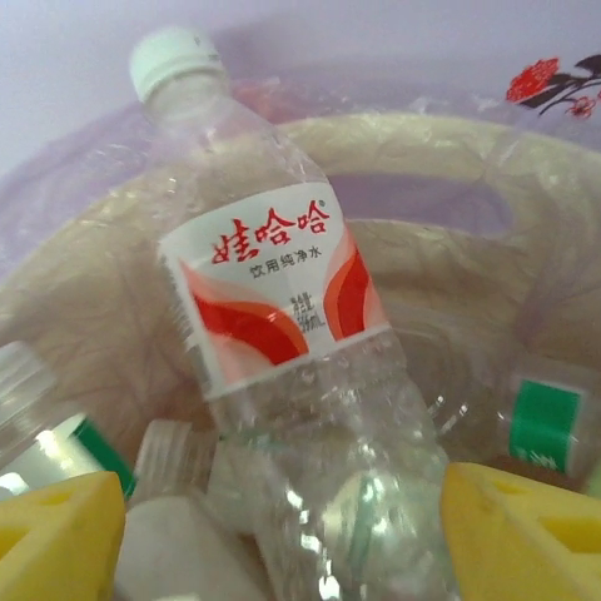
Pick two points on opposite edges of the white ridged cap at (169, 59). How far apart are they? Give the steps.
Physical size: about 3.0 cm
Edges: (130, 74), (212, 44)
Size in pixels = sqrt((212 - 130)^2 + (74 - 44)^2) = 87 px
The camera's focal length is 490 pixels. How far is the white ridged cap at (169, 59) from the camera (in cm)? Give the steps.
Depth = focal length * physical size / size in pixels = 490 * 3.0 / 87 = 16.9 cm
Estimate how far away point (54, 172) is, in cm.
16.7
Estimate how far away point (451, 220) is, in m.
0.204
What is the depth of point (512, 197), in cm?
17.8
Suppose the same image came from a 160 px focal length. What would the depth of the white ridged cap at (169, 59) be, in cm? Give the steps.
Depth = focal length * physical size / size in pixels = 160 * 3.0 / 87 = 5.5 cm
